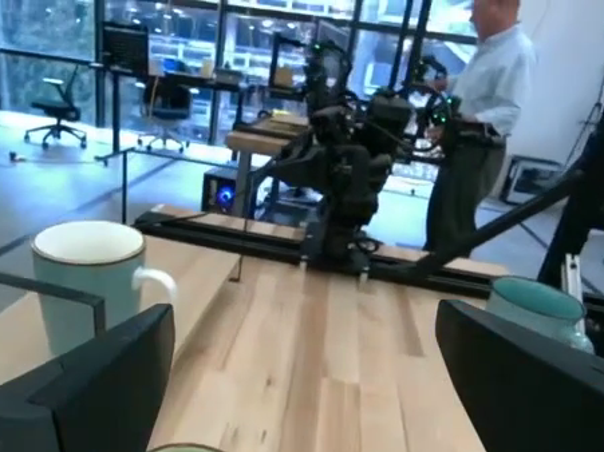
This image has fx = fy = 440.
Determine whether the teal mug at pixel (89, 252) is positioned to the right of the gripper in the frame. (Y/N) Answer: N
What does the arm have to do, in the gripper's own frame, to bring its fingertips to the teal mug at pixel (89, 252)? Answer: 156 mm left, then 72 mm down, then 238 mm forward
